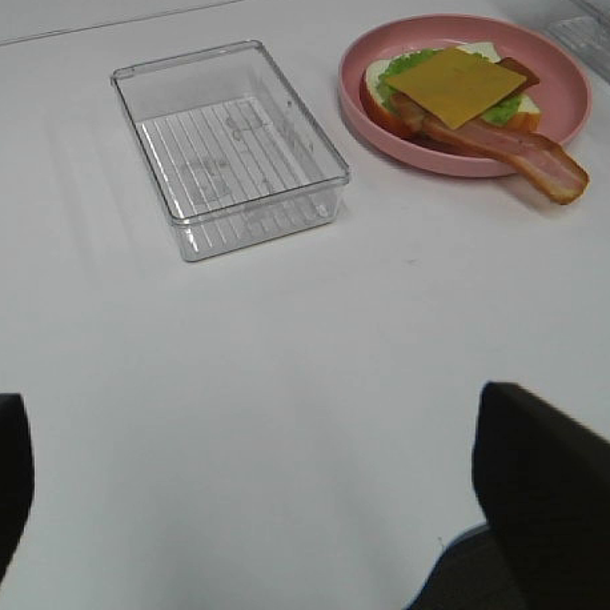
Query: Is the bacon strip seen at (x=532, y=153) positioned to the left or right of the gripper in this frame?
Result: Right
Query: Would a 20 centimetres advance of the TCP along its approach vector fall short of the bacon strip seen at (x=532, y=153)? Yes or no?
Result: Yes
